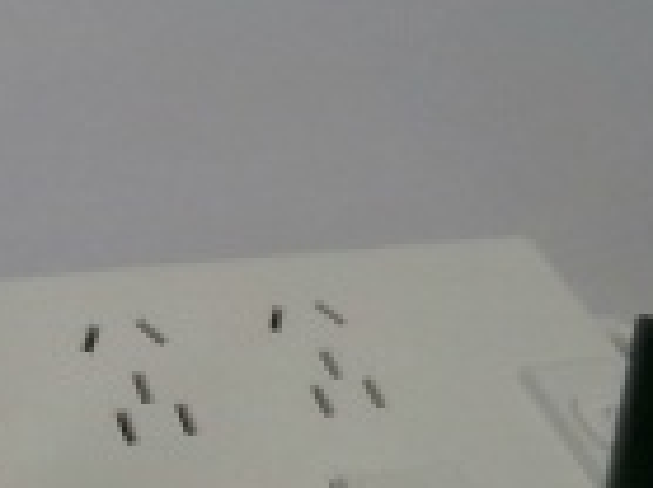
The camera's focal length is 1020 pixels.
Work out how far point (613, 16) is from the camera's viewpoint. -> 469 millimetres.
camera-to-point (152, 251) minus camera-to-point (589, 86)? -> -146 millimetres.
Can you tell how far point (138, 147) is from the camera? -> 303 millimetres.
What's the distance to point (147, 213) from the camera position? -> 282 millimetres.
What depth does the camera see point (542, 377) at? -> 246 millimetres.
